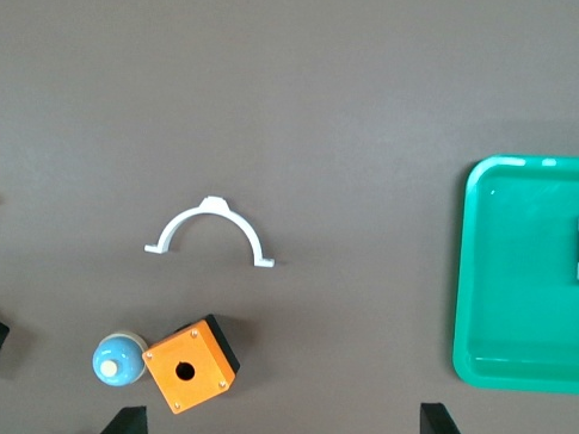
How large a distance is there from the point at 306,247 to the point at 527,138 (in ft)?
0.915

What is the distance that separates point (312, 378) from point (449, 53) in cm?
41.0

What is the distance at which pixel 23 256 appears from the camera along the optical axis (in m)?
0.585

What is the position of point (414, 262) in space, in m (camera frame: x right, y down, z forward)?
(0.147, 0.054, 0.531)

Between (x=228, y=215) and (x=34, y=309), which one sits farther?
(x=34, y=309)

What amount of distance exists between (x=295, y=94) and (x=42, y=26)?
30.8 centimetres

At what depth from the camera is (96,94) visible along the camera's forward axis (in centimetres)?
56.3

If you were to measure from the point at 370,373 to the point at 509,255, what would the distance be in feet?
0.704

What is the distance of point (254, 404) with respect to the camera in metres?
0.563

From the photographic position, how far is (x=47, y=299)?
584 mm

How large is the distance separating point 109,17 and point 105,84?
75 millimetres

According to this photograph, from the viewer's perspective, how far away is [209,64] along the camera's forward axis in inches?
21.47

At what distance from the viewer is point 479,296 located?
524 mm

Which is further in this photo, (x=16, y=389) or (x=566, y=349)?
(x=16, y=389)

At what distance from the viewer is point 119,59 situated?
557 millimetres

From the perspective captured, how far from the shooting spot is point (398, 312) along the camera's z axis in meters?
0.536

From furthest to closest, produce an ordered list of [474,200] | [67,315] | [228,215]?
[67,315] → [228,215] → [474,200]

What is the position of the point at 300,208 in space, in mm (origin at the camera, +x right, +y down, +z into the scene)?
(13, -10, 543)

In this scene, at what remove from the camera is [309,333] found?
1.803ft

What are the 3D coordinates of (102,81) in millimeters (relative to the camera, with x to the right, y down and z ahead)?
(-219, -158, 561)

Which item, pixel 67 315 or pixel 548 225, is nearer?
pixel 548 225

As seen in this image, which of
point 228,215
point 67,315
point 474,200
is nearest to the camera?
point 474,200

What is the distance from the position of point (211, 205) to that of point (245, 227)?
0.047m
